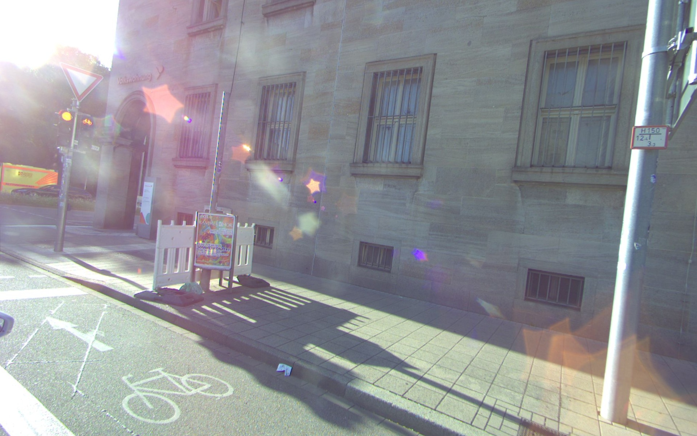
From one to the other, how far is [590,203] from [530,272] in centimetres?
141

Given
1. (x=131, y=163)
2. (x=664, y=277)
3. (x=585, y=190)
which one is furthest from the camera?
(x=131, y=163)

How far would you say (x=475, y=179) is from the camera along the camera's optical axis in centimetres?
665

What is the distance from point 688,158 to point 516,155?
7.42 ft

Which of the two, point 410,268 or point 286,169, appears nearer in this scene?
point 410,268

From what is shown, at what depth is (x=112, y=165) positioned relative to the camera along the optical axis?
44.9ft

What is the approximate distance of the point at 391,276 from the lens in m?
7.42

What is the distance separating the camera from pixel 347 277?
7.97 meters

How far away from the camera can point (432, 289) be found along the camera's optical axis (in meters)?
6.94

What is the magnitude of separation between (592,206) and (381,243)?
3.76 meters

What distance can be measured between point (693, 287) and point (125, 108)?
54.0 ft

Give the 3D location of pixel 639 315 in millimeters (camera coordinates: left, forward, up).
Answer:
(-2528, 3133, -739)

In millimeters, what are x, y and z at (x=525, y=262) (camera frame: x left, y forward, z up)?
(-3011, 6150, -570)

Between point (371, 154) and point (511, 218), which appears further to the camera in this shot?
point (371, 154)

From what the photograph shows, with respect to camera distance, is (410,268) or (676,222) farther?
(410,268)

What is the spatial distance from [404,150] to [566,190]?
123 inches

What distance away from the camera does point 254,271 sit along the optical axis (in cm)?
798

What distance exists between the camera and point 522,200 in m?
6.23

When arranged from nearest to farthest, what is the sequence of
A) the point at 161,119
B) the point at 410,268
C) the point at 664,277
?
1. the point at 664,277
2. the point at 410,268
3. the point at 161,119

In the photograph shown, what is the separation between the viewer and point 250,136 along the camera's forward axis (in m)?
9.82

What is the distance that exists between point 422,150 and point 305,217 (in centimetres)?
321

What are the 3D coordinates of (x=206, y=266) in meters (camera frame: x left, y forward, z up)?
(2.35, 5.86, -0.61)

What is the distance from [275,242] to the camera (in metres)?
9.13
